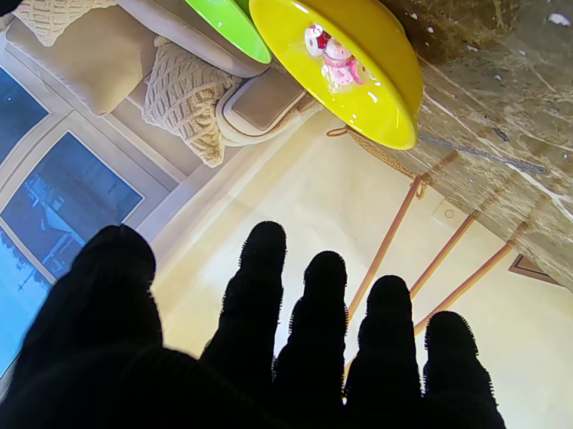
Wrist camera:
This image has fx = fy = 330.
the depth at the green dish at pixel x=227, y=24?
around 0.339 metres
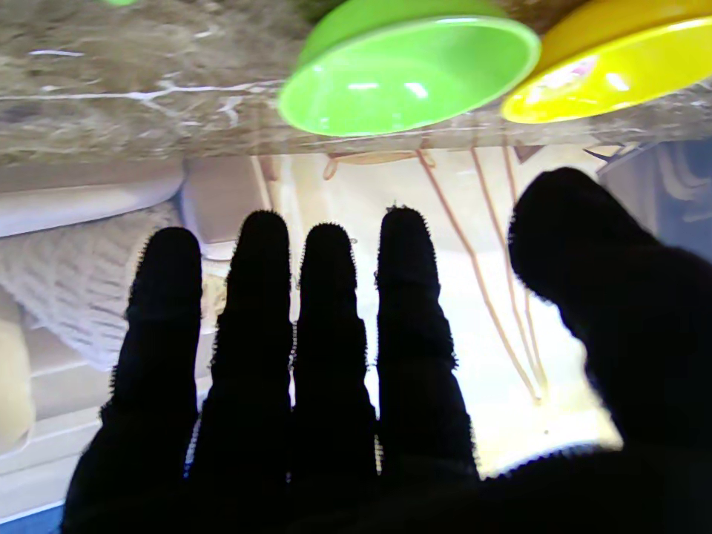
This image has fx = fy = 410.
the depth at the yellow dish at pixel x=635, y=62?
around 0.305 metres
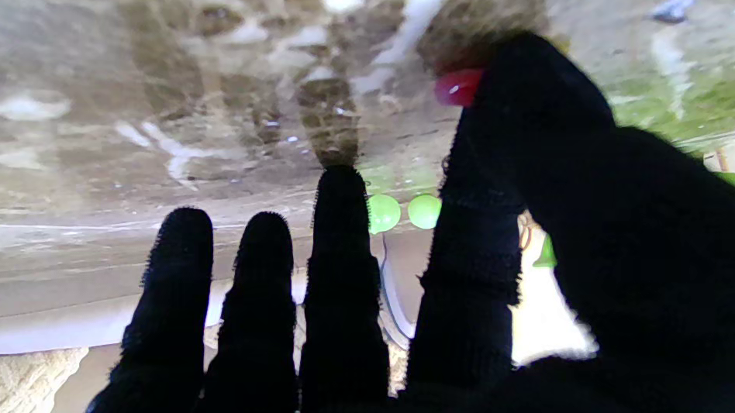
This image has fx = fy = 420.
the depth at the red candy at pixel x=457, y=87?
around 0.095 metres
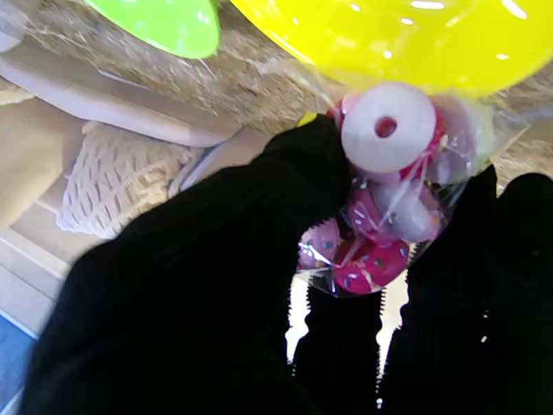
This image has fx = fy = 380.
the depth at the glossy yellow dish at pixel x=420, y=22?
around 0.148 metres
